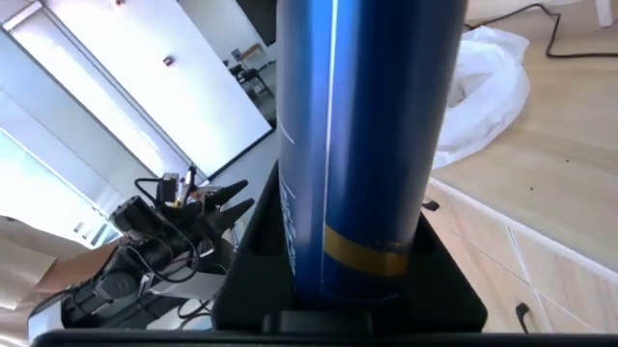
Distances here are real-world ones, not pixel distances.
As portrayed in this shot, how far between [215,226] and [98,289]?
0.651ft

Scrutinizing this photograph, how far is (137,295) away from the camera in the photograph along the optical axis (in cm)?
49.2

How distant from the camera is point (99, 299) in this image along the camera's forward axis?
0.482 metres

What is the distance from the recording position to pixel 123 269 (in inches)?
18.47

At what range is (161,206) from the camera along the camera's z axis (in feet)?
1.533

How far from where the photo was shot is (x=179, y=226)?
467 millimetres

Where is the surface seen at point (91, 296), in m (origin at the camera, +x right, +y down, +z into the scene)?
(-0.332, 0.188, 0.481)

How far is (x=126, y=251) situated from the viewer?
466 millimetres

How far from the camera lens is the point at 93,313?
19.33 inches

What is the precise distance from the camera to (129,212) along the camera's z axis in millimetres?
442

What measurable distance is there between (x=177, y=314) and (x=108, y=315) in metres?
0.103

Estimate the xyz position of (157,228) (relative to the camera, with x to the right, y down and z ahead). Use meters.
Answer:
(-0.218, 0.080, 0.459)

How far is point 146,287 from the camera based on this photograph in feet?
1.598

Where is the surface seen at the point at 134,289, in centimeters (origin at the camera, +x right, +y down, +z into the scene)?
(-26.5, 17.7, 48.1)
